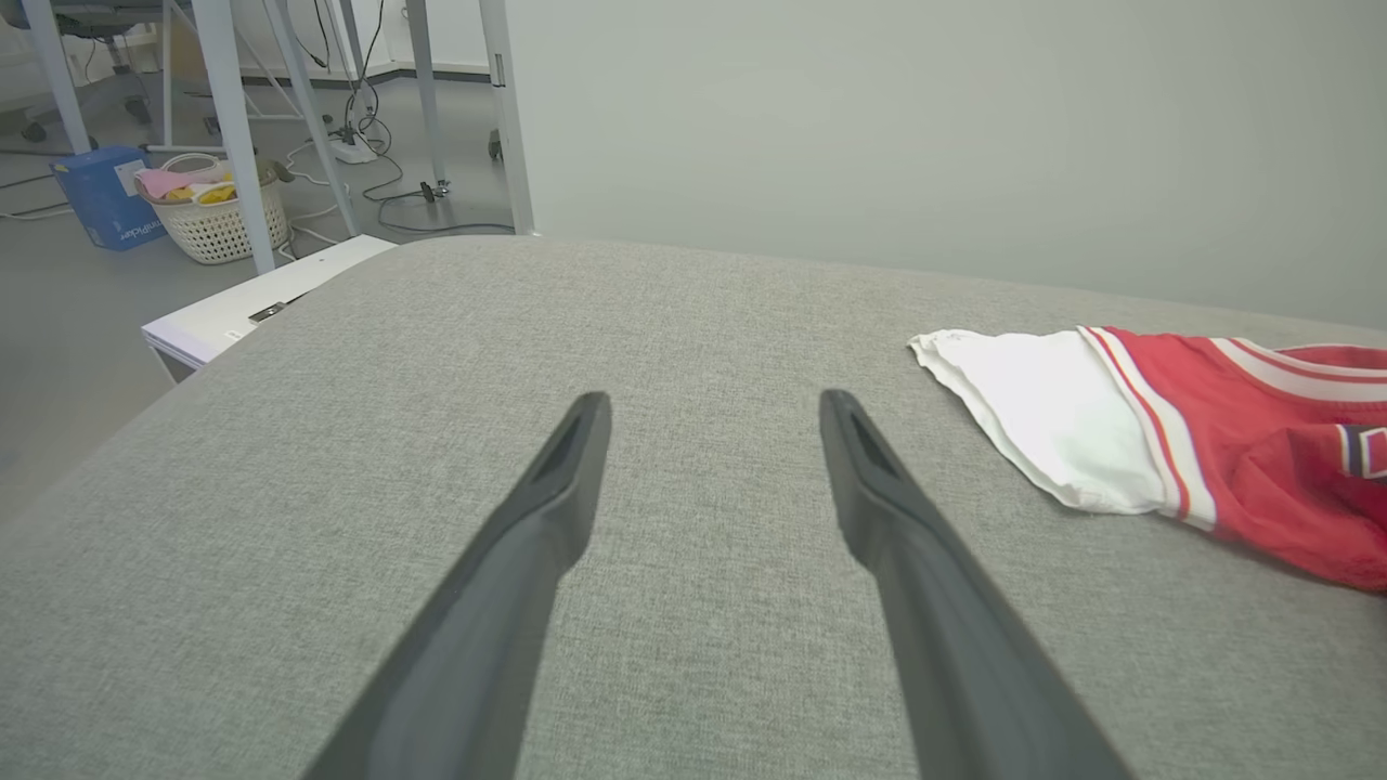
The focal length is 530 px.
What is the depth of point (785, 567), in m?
0.196
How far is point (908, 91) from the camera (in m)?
0.530
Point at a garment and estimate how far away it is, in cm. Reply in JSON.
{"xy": [1220, 431], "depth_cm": 23.4}
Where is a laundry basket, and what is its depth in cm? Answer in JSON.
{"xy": [204, 229], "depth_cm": 106.7}
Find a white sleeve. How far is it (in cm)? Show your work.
Pixel: (1033, 382)
Edges: (988, 336), (1147, 510)
Apparent size = √((1147 − 988)² + (510 − 336)²) = 236 px
Physical size ≈ 12.3 cm
Depth = focal length × physical size ÷ apparent size = 530 × 12.3 ÷ 236 = 27.6 cm
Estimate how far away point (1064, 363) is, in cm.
29.6
